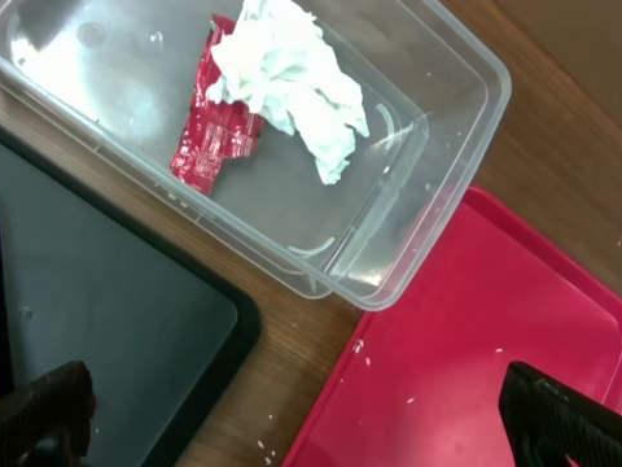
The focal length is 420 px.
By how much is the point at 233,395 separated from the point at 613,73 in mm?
500

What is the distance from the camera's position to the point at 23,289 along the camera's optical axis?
0.275m

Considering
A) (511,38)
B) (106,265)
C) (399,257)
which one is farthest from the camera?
(511,38)

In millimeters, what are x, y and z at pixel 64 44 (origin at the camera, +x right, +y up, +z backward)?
(-171, 131, -286)

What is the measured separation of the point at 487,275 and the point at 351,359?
0.495 feet

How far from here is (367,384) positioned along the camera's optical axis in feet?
1.142

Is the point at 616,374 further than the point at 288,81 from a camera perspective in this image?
Yes

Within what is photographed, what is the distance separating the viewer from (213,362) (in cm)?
31.1

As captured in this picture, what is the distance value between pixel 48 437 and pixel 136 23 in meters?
0.302

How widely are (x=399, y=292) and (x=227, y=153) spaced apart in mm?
153

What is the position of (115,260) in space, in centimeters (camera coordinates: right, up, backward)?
(-13.7, -1.9, -29.2)

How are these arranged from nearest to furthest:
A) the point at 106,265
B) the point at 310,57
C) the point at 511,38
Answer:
the point at 106,265 → the point at 310,57 → the point at 511,38

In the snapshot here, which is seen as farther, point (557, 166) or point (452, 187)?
point (557, 166)

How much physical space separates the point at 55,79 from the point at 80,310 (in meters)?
0.160

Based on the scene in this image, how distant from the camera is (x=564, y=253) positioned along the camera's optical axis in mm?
404

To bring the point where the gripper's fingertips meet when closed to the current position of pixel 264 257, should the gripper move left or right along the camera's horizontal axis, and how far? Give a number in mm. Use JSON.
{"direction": "left", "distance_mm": 32}

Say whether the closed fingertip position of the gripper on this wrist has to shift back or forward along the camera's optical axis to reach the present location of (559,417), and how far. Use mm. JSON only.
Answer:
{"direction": "back", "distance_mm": 19}

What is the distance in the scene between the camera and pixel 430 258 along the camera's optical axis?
0.372 m

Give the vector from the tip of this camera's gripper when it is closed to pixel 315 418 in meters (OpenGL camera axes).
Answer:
(0.007, -0.112, -0.237)

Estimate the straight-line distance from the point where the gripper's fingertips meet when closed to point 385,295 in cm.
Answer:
15.4

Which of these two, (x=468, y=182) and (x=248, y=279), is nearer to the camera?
(x=468, y=182)

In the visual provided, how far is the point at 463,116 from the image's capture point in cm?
30.3

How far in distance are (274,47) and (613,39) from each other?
0.395 meters

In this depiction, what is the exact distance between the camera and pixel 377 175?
1.160ft

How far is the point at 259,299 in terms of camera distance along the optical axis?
1.065ft

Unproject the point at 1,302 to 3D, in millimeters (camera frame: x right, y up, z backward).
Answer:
(-204, -46, -270)

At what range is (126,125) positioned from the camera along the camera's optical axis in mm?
295
